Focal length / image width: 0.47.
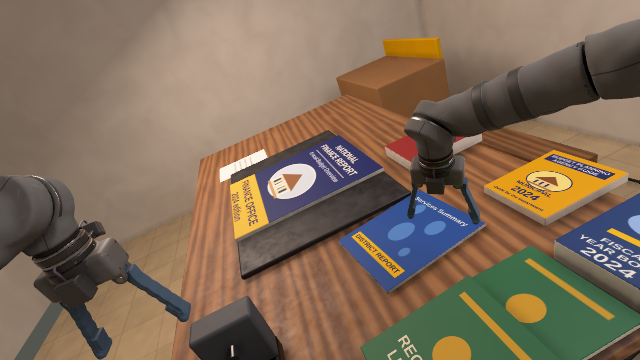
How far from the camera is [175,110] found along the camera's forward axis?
9.693ft

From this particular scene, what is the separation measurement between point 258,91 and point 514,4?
2242mm

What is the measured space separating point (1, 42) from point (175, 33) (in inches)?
49.88

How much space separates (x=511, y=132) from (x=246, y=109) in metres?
2.352

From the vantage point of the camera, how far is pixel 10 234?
1.157ft

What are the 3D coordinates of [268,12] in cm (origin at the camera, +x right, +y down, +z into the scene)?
(-47.6, -155.0, 287.0)

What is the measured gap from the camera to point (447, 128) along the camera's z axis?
52.3 cm

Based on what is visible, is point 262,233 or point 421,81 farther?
point 421,81

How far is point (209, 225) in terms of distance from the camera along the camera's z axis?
4.479 ft

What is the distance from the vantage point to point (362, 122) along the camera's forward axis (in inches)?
69.95

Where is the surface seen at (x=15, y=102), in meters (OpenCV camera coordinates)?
(-2.531, -0.644, 2.579)

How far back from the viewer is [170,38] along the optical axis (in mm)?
2725

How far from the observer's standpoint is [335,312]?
0.765m

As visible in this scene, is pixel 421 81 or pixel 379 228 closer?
pixel 379 228

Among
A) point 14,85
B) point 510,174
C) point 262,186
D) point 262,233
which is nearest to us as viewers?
point 510,174

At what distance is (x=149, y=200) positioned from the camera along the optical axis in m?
3.204

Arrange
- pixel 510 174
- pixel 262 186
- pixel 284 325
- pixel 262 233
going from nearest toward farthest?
pixel 284 325, pixel 510 174, pixel 262 233, pixel 262 186

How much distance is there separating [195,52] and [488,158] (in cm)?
267.5

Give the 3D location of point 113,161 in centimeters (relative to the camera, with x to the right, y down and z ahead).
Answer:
(-197.4, -17.7, 296.5)

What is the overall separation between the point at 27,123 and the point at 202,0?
1833mm

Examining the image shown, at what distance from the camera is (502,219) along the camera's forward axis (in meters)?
0.832

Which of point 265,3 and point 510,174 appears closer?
point 510,174

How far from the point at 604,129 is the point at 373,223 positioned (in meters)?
2.106
